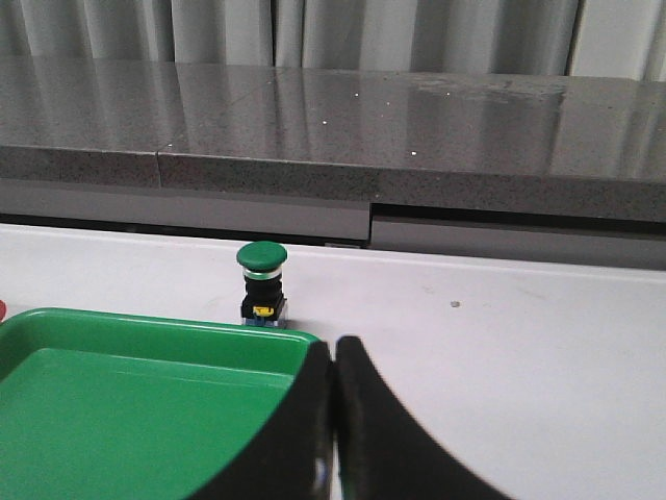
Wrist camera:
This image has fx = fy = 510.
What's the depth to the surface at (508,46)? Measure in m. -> 1.098 metres
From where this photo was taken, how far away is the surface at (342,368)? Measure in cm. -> 9.6 centimetres
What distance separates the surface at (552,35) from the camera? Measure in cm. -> 105.5 centimetres
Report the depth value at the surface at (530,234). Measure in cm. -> 53.5 centimetres
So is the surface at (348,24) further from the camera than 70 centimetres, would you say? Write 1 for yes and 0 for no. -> 1
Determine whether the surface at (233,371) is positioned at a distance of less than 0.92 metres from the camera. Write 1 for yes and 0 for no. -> 1
